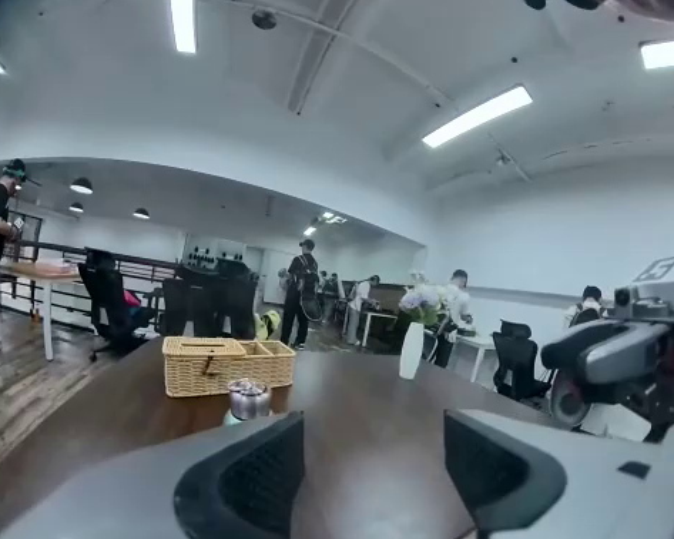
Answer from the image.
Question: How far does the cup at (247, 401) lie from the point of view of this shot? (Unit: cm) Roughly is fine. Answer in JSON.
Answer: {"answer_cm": 22}

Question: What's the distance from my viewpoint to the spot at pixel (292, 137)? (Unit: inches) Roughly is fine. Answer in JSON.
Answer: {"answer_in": 111}

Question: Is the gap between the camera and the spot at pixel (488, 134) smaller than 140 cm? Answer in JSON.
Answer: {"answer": false}

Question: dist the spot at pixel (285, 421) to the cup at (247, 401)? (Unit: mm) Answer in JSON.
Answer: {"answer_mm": 194}

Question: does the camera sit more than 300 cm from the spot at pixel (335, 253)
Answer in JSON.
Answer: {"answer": true}

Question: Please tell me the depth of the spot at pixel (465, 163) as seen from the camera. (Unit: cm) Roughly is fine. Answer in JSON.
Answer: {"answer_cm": 264}

